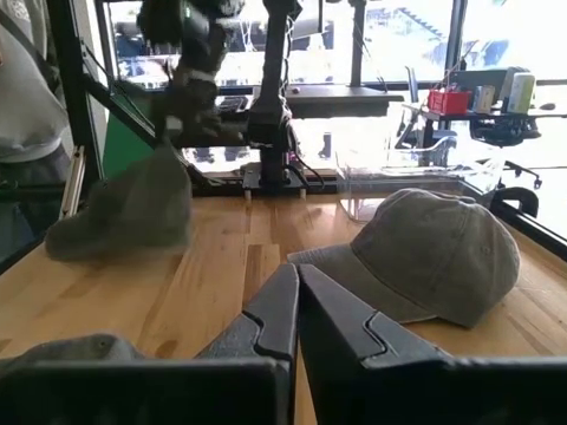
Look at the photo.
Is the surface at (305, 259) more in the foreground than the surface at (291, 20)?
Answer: Yes.
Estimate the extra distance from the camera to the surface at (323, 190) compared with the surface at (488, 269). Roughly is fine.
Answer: From the camera, the surface at (323, 190) is more distant than the surface at (488, 269) by 16 inches.
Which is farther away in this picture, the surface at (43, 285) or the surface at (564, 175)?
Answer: Between the surface at (43, 285) and the surface at (564, 175), the greater distance from the camera belongs to the surface at (564, 175).
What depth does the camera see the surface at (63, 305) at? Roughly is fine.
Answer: The distance from the camera to the surface at (63, 305) is 16 inches.
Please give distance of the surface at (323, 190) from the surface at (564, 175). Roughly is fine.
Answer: The surface at (564, 175) lies at a distance from the surface at (323, 190) of about 142 inches.
